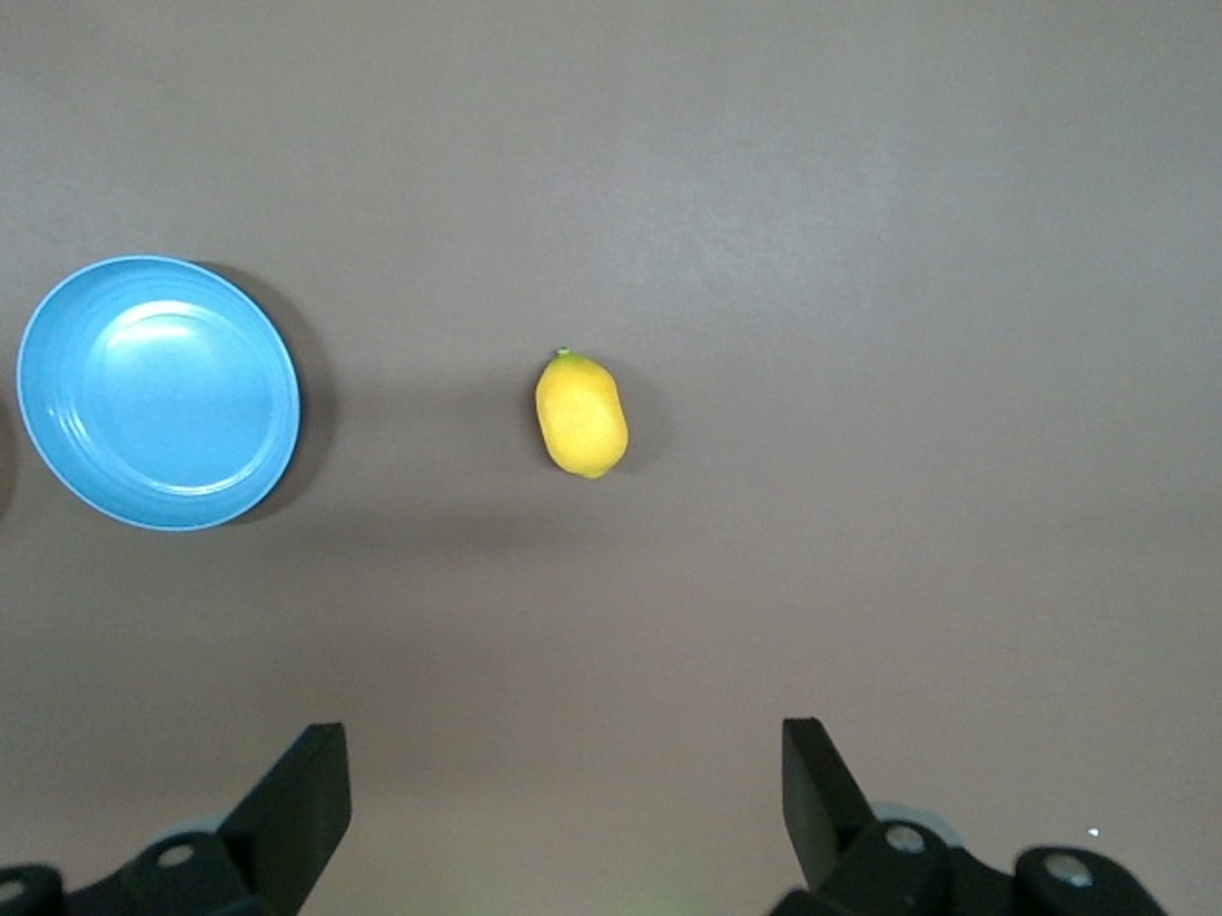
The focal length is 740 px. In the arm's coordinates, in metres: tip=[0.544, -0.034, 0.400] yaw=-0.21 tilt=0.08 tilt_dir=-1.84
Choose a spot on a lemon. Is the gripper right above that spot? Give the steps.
Lemon: at (583, 424)
Spot straight below the gripper: (596, 447)
Error right in the image ~ -0.009 m
Error up in the image ~ 0.017 m
Image right, in the arm's axes = (cos(yaw), sin(yaw)) = (cos(-0.21), sin(-0.21)) = (0.978, -0.208)
Image up, in the arm's axes = (-sin(yaw), cos(yaw)) = (0.208, 0.978)
Move = error right * image right + error up * image up = -0.009 * (0.978, -0.208) + 0.017 * (0.208, 0.978) = (-0.005, 0.018) m
New position = tip + move = (0.544, -0.034) + (-0.005, 0.018) = (0.539, -0.016) m
Length of the move = sqrt((-0.005)**2 + 0.018**2) = 0.019 m
Lined up (within 0.02 m)? 0.019 < 0.02, so yes
